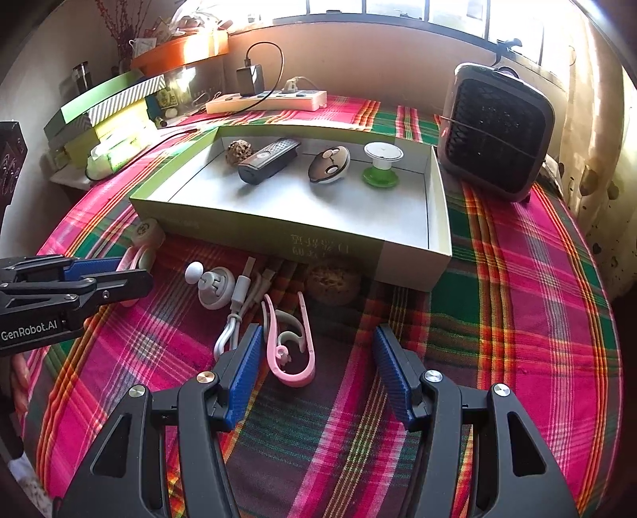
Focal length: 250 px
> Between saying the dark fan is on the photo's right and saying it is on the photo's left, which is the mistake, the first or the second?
The second
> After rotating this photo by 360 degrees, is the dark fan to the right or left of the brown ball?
Right
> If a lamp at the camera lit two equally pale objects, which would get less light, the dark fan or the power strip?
The power strip
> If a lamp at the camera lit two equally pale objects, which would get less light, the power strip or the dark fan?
The power strip
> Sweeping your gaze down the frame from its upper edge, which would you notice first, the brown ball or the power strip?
The power strip
